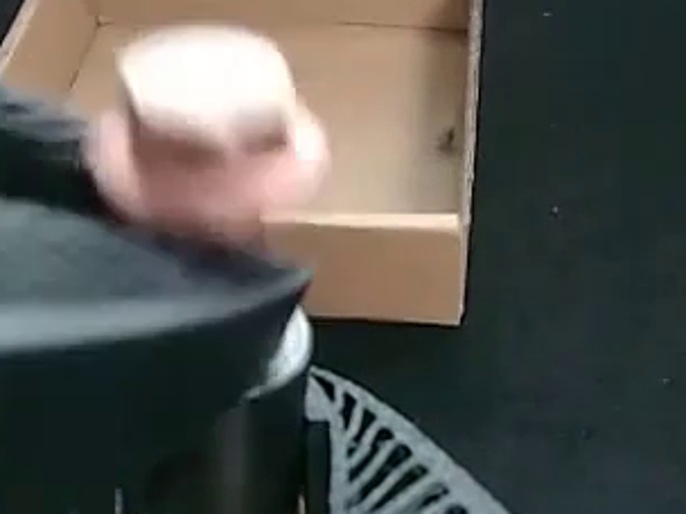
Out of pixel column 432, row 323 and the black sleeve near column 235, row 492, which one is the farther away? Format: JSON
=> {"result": "pixel column 432, row 323"}
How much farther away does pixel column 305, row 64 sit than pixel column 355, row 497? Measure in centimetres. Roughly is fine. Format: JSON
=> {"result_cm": 31}
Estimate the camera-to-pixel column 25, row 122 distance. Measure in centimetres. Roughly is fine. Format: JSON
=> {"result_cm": 10}
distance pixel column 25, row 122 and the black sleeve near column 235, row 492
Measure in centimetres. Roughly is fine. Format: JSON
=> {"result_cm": 5}
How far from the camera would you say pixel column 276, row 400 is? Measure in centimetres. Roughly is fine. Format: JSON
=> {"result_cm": 11}
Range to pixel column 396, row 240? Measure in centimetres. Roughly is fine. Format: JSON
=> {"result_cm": 28}
